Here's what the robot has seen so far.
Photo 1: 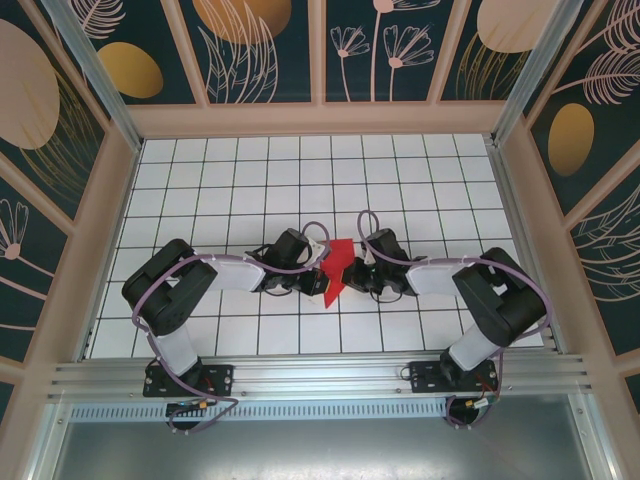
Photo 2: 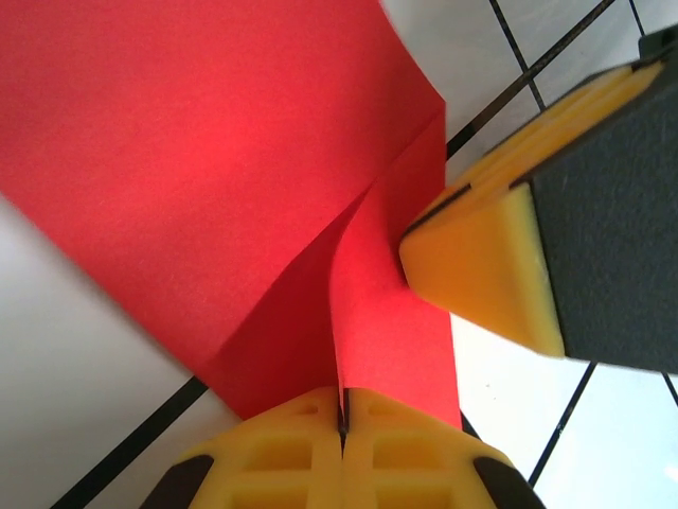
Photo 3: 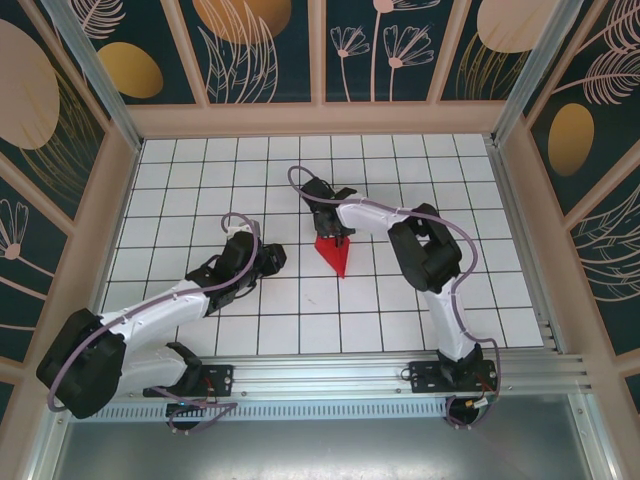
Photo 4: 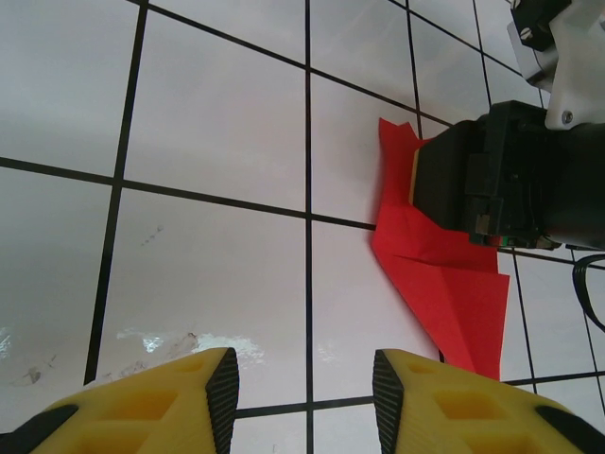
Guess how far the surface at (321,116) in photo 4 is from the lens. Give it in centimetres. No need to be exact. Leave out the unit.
24
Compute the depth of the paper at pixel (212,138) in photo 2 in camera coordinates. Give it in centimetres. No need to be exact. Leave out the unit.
8
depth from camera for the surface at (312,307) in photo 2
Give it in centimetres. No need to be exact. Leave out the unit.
9
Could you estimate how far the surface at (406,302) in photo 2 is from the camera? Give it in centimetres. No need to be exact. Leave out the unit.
11
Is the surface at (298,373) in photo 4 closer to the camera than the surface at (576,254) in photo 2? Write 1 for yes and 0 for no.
0
